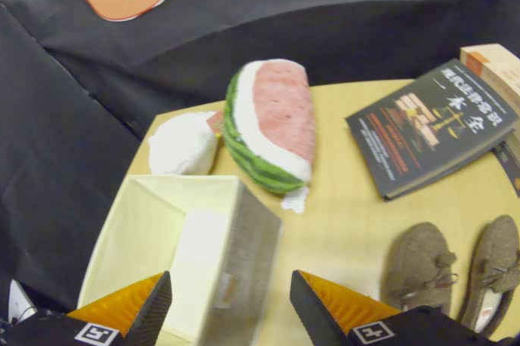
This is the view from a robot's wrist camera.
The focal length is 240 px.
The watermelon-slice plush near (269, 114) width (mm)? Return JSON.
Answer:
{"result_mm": 144}
